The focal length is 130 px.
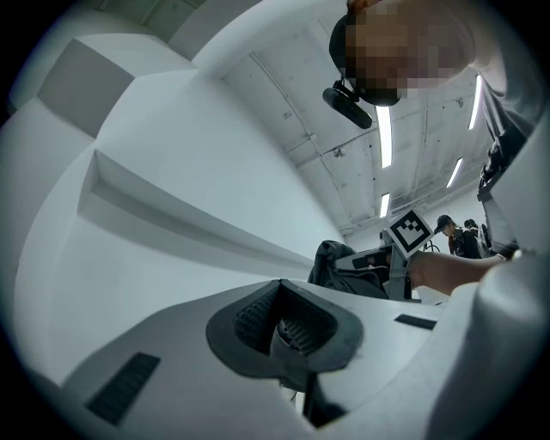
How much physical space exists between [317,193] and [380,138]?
1524 millimetres

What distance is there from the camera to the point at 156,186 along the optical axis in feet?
0.979

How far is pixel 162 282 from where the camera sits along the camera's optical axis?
333 mm

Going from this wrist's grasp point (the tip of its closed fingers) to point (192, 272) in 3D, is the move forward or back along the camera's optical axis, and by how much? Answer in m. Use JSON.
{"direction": "forward", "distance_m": 0.326}

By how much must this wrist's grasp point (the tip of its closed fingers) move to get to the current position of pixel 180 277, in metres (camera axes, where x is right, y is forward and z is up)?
(-0.364, 0.281, -0.164)

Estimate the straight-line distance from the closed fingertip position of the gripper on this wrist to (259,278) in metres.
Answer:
0.688

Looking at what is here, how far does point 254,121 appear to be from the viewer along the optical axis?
49.04 inches

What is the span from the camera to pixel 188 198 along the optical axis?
381 millimetres

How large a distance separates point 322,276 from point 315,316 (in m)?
0.200

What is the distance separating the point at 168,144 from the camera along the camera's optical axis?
13.99 inches

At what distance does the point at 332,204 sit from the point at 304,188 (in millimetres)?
1417

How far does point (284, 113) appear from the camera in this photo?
1.363 metres

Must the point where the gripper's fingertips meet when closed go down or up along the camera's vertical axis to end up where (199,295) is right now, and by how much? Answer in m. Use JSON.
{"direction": "down", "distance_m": 0.248}

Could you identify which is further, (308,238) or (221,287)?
(308,238)

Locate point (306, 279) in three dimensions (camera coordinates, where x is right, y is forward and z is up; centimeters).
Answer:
(29.0, 118.6, -60.2)

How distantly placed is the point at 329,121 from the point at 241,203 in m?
1.862

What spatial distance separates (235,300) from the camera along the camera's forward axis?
0.070m

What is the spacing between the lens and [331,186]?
8.126 feet

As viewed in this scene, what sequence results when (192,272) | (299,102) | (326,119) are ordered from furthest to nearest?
(326,119)
(299,102)
(192,272)

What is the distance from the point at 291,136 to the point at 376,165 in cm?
194.6

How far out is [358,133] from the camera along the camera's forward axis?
1640mm

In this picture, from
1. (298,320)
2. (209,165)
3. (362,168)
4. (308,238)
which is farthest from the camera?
(362,168)

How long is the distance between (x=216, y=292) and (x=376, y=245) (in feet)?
16.196

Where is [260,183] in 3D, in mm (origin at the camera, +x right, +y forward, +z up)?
(-104, 833, 230)

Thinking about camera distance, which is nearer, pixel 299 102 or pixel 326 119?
pixel 299 102

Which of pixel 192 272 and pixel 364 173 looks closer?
pixel 192 272

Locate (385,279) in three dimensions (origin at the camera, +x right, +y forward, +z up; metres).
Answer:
(0.189, 0.174, -0.107)
